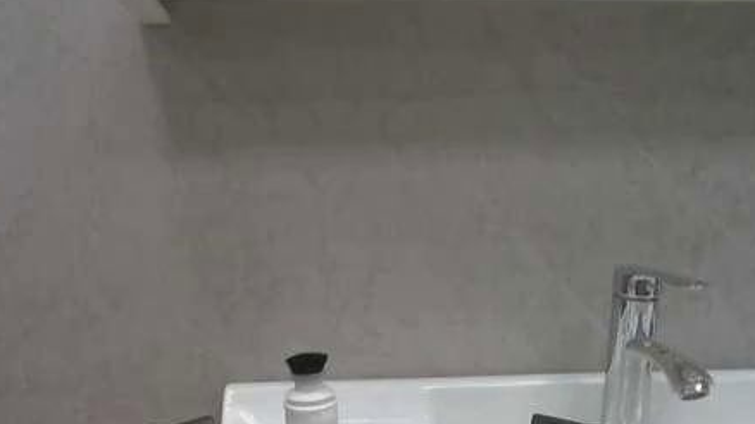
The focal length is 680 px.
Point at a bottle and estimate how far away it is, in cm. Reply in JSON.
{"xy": [311, 400], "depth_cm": 48.9}
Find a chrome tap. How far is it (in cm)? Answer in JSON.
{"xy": [636, 350], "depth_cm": 62.1}
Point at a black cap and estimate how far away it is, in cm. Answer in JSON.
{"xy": [304, 362], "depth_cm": 49.6}
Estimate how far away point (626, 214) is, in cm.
71.1
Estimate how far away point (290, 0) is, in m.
0.665
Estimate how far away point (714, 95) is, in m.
0.699
